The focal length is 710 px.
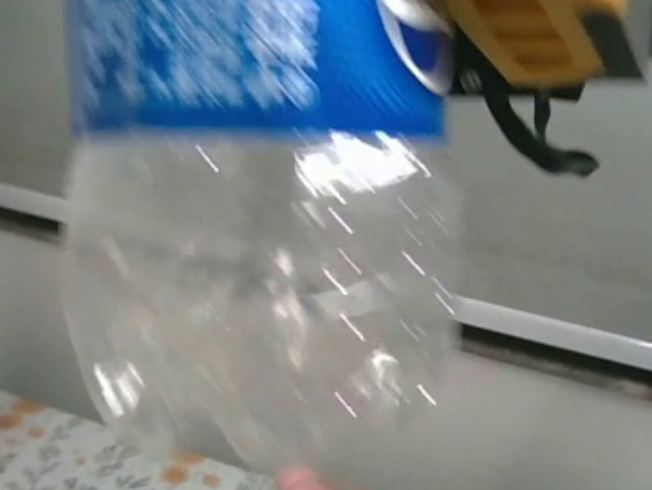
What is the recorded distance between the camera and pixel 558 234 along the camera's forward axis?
71.0cm

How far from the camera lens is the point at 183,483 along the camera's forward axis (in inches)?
28.06

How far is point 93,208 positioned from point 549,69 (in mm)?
81

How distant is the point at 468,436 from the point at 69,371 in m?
0.530

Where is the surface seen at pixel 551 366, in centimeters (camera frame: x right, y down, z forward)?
(24.7, 13.3, 76.4)

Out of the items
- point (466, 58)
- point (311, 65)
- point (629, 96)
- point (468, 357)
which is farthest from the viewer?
point (468, 357)

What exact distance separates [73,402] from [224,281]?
943 millimetres

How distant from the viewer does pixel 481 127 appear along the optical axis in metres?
0.703

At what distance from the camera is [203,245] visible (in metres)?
0.093

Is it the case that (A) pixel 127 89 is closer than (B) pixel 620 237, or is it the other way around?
(A) pixel 127 89

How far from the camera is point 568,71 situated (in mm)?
126

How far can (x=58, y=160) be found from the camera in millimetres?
849

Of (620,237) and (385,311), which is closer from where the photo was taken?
(385,311)

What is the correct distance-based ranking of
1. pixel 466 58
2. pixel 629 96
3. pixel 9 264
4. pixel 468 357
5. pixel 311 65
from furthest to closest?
pixel 9 264
pixel 468 357
pixel 629 96
pixel 466 58
pixel 311 65

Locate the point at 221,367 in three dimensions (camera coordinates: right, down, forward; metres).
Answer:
(-0.014, 0.017, 0.096)

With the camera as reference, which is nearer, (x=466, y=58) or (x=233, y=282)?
(x=233, y=282)

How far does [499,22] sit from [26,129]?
2.721 feet

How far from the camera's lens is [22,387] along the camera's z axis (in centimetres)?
96.7

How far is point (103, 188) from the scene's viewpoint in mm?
95

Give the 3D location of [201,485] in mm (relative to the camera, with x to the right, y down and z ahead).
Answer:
(-127, 246, 714)

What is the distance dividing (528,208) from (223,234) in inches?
25.84

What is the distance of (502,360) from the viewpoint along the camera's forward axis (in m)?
0.779

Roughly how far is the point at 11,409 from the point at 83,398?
0.542 feet
